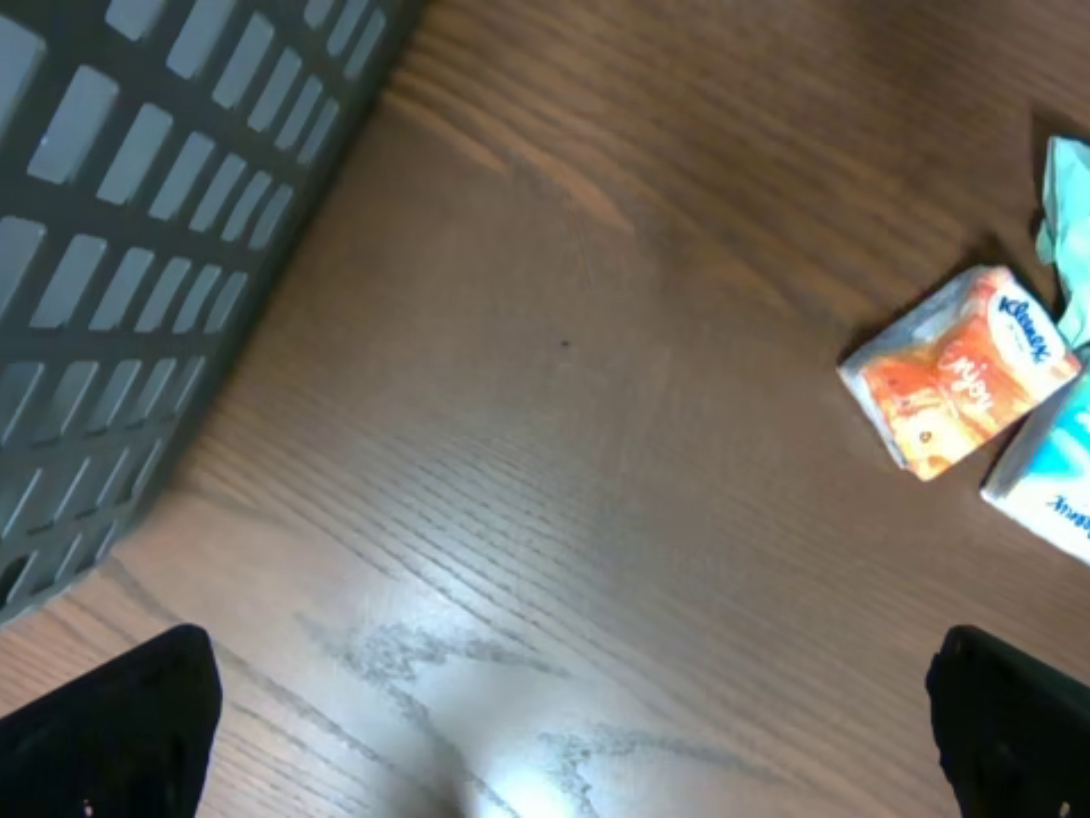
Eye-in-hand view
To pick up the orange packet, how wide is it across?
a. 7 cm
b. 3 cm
a

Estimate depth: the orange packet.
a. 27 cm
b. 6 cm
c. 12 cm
a

